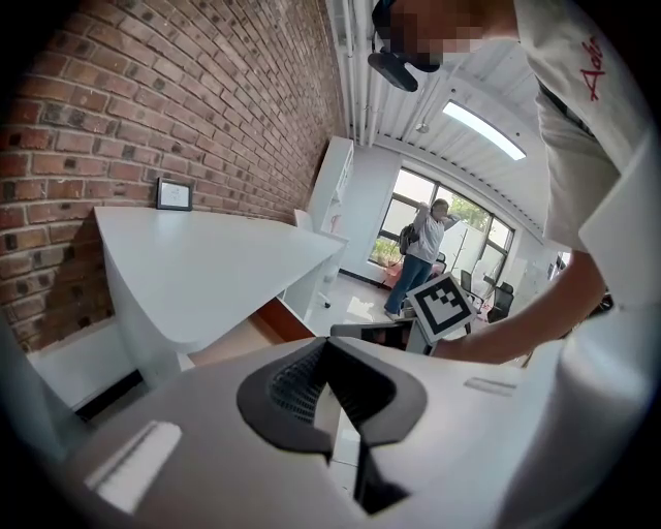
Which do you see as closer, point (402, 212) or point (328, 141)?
point (328, 141)

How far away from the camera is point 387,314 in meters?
2.089

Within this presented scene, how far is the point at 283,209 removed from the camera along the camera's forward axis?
4.593ft

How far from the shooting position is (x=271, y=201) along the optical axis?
1158mm

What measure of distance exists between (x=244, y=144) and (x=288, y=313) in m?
0.871

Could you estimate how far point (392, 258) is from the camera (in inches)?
131.58

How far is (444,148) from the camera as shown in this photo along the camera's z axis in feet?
6.878

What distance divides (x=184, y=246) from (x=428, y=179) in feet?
13.499

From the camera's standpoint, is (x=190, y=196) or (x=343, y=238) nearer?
(x=190, y=196)

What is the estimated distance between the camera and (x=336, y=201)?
7.922 feet

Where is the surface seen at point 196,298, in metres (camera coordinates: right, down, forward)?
(-0.134, 0.035, 0.131)

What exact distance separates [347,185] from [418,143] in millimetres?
1688

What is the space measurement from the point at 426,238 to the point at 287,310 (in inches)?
73.70

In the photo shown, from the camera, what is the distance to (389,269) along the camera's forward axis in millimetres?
2913

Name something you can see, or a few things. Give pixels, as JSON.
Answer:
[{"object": "brick wall", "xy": [154, 102]}]

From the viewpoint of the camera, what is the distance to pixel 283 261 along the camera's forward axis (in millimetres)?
349

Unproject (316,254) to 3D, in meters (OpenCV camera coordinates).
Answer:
(-0.038, -0.032, 0.547)

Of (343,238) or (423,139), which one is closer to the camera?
(343,238)
